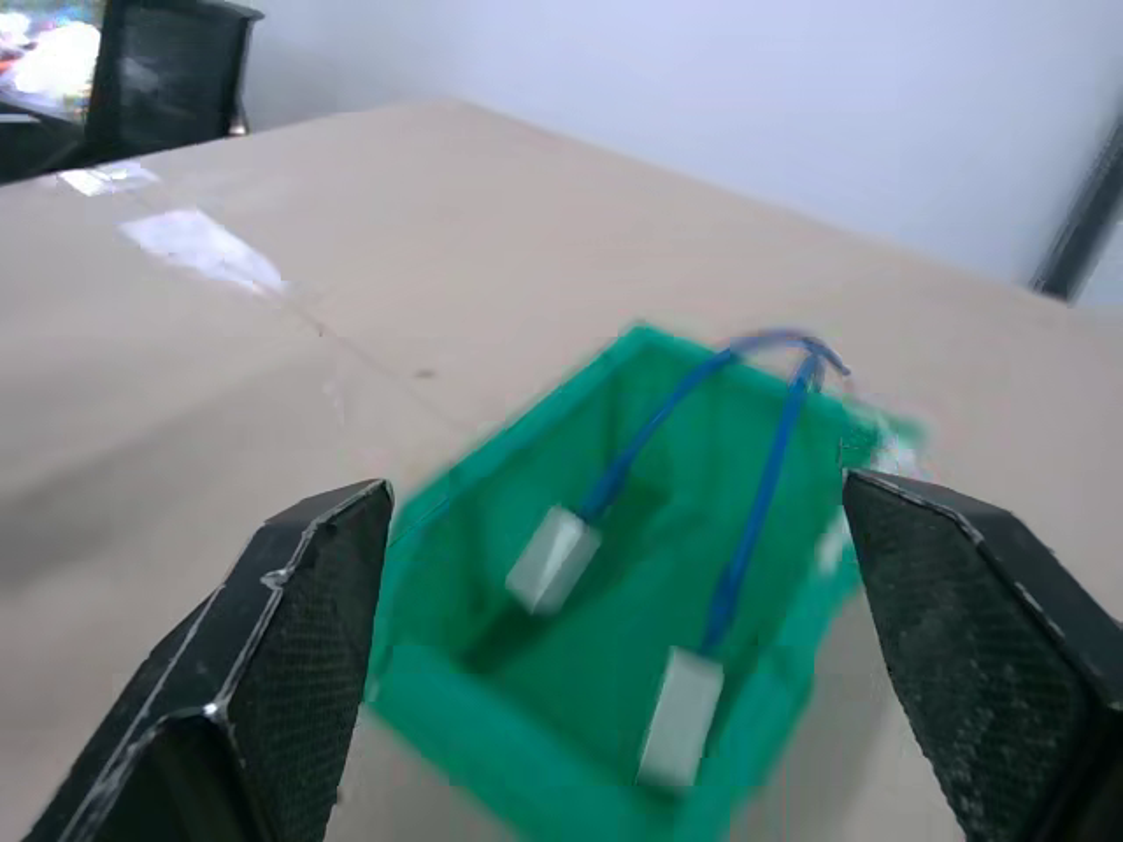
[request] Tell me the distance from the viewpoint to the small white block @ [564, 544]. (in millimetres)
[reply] 227 millimetres
